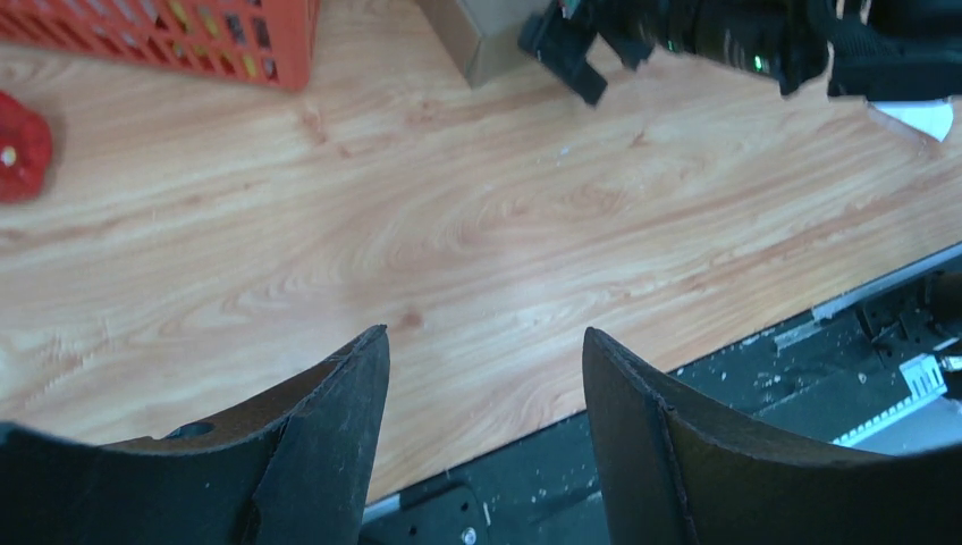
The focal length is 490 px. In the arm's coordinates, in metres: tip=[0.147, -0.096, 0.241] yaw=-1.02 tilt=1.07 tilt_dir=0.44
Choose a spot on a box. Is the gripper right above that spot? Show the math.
Box: pixel (475, 25)
Spot straight below the gripper: (420, 348)
Gap right in the picture ≈ 0.027 m
Gap up in the picture ≈ 0.238 m
Picture right, in the arm's axes = (cos(yaw), sin(yaw)) = (cos(-1.02), sin(-1.02)) = (0.523, -0.852)
Picture up, in the arm's axes = (-sin(yaw), cos(yaw)) = (0.852, 0.523)
Move = gap right × picture right + gap up × picture up = 0.027 × (0.523, -0.852) + 0.238 × (0.852, 0.523) = (0.217, 0.101) m
New position = tip + move = (0.147, -0.096) + (0.217, 0.101) = (0.364, 0.005) m
Distance to move = √(0.217² + 0.101²) = 0.239 m
Lined up (within 0.02 m)? 0.239 ≥ 0.02, so no
